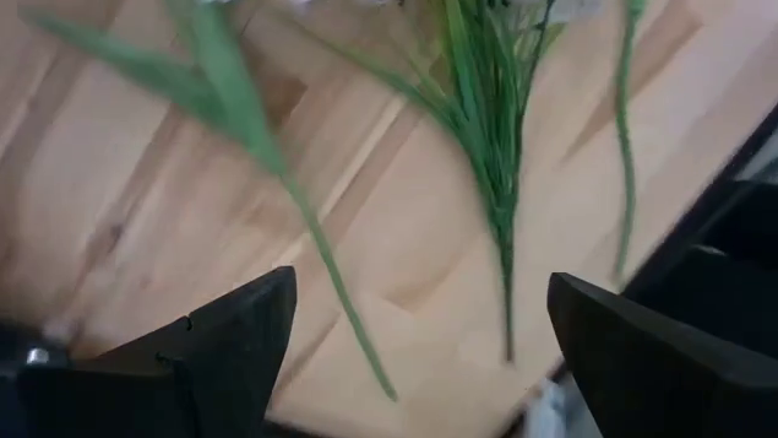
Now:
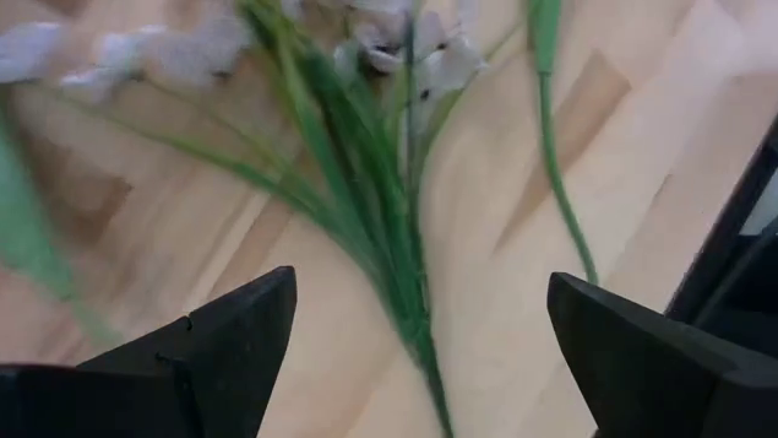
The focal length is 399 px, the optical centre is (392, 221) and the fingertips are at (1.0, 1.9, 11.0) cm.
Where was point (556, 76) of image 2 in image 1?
[643, 13]
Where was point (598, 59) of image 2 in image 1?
out of view
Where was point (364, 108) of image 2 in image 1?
[501, 35]
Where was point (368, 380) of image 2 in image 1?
[459, 251]
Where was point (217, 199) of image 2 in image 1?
[368, 98]
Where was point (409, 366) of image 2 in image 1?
[490, 242]
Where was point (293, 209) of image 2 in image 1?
[424, 110]
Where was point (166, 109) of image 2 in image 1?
[342, 22]
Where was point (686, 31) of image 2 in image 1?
out of view
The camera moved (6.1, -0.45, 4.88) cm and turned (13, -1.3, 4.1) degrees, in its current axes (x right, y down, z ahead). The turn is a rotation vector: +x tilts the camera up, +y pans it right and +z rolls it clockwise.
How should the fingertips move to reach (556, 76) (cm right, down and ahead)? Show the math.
In image 1: (643, 13)
Lens distortion: small
Corrected for the turn = (643, 13) rotated by (-13, 1.3, -4.1) degrees = (621, 100)
Disparity in x = 621 − 556 = 65 px
Pixels from centre = 621 − 392 = 229 px
Depth = (focal length × move right − pixels from centre × move ahead) ÷ disparity = (399 × 6.1 − 229 × 4.88) ÷ 65 = (2433.9 − 1117.52) ÷ 65 = 1316.38 ÷ 65 = 20.3 cm
Right of the camera = (x − centre x) × depth ÷ focal length = (556 − 392) × 20.3 ÷ 399 = 8.3 cm
Down from the camera = (y − centre y) × depth ÷ focal length = (76 − 221) × 20.3 ÷ 399 = -7.4 cm
Offset = (right, down, depth) − fingertips = (8.3, -7.4, 20.3) − (1.0, 1.9, 11.0) = (7.3, -9.3, 9.3) cm
Between the fingers? no
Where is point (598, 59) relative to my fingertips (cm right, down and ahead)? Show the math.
In image 1: out of view, so can't triangulate
Depth ≈ 20.4 cm
Right of the camera ≈ 10.7 cm
Down from the camera ≈ -8.4 cm
Offset = (right, down, depth) − fingertips = (10.7, -8.4, 20.4) − (1.0, 1.9, 11.0) = (9.7, -10.3, 9.4) cm
Between the fingers? no
